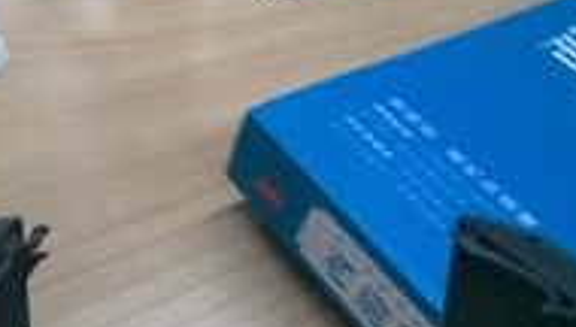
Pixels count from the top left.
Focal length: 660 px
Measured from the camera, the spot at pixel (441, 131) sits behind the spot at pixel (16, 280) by 12.5cm.
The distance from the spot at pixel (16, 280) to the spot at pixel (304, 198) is 10.9cm.
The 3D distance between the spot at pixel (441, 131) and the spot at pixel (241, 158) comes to 6.1cm.
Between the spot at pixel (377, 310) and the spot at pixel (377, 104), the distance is 6.6cm.
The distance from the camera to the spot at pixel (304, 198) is 18.6cm.
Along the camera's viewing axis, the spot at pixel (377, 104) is 21.2cm out.
